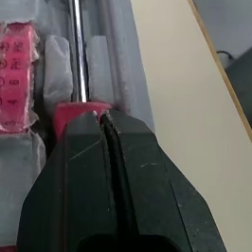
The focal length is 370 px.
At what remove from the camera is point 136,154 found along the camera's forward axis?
74 mm

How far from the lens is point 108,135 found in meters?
0.09

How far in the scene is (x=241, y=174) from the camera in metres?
0.12

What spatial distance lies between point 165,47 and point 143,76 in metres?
0.03

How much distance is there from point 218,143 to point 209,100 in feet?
0.06

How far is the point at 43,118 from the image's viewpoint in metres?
0.12

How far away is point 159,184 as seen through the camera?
6.9cm

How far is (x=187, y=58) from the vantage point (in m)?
0.15

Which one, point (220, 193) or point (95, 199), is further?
point (220, 193)

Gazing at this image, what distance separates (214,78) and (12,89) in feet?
0.24

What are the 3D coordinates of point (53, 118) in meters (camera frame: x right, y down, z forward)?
(-0.022, -0.002, 0.114)

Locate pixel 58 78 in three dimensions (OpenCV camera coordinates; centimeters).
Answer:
(-2.2, -1.6, 11.9)

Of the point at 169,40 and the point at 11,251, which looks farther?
the point at 169,40

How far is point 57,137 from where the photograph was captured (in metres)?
0.11

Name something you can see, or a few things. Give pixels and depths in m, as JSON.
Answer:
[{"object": "driver", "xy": [72, 19], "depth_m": 0.135}]

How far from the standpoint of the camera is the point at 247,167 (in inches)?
5.00

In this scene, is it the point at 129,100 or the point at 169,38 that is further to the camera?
the point at 169,38

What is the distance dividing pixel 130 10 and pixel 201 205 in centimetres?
8.7
